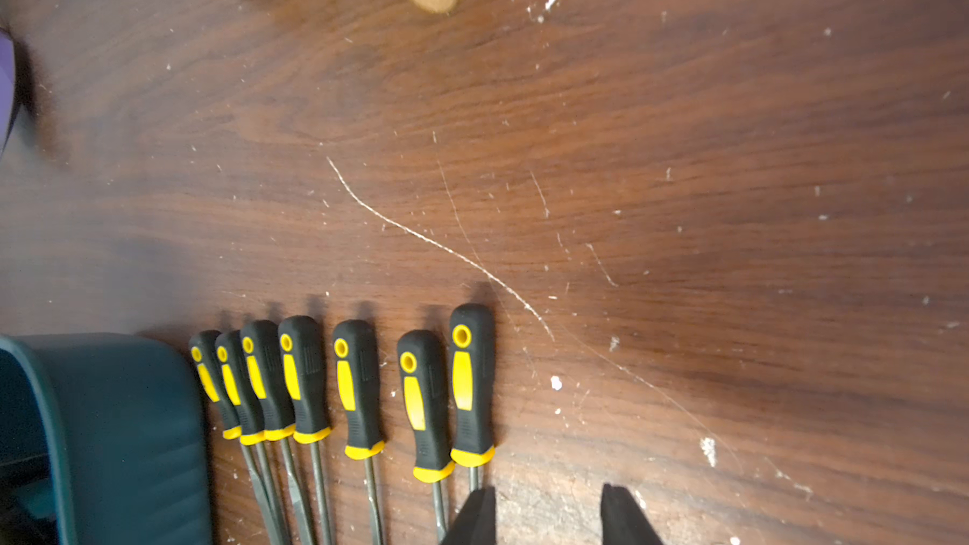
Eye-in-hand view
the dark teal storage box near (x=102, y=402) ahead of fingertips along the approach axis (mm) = 96
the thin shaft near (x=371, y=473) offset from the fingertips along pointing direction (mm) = 65
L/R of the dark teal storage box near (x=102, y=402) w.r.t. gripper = left
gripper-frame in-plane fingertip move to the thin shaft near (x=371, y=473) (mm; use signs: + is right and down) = [-85, 65]
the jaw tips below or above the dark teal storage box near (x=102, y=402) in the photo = below
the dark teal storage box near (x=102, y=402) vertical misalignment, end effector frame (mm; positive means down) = 49
